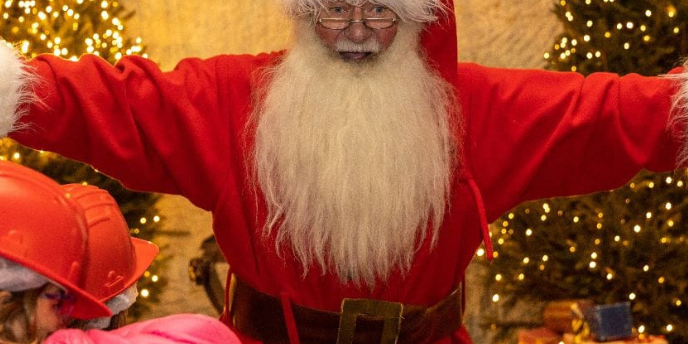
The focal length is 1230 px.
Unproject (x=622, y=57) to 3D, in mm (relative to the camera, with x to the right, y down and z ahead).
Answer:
(1127, -467, 5029)

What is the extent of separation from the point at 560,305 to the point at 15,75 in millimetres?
2946

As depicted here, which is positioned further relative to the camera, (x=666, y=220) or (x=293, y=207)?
(x=666, y=220)

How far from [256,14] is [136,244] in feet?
11.8

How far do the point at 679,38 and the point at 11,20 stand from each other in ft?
8.88

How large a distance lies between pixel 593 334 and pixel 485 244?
209 centimetres

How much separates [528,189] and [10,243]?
156 cm

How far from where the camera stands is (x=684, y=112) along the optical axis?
301cm

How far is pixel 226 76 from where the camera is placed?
10.4ft

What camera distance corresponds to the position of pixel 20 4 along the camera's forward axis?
16.4 ft

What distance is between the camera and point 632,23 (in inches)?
197

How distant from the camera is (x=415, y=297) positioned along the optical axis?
3045mm

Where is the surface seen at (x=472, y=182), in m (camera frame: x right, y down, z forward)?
(0.32, 0.02, 3.08)

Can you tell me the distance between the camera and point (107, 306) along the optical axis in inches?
94.4

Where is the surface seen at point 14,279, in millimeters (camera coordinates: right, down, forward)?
(-529, 172, 1964)

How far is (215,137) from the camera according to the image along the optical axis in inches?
122

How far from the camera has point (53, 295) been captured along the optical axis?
6.75 ft

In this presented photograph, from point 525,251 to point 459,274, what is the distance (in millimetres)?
2090

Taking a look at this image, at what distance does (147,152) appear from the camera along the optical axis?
3.05m

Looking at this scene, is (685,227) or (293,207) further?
(685,227)
